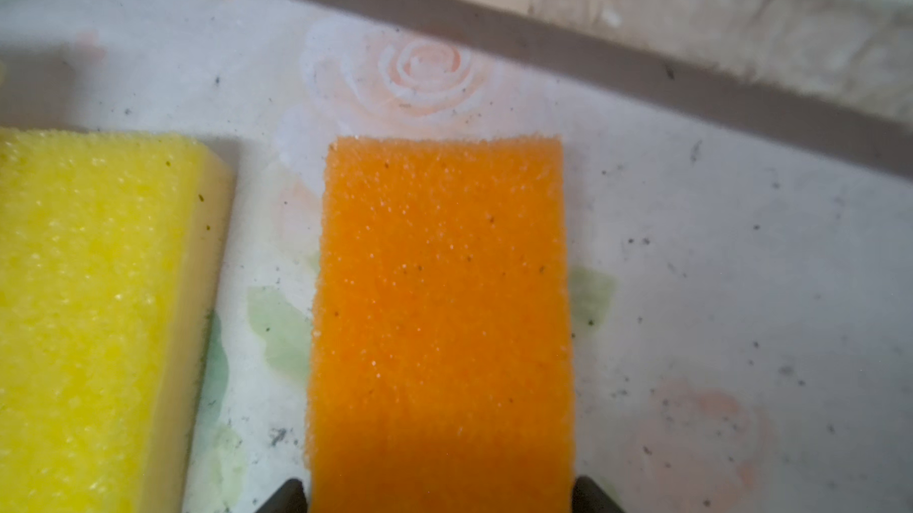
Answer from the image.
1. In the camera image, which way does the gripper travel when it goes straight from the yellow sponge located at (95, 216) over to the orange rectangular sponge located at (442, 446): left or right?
Right
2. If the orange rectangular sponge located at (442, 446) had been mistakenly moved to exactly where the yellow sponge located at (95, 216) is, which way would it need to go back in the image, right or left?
Right
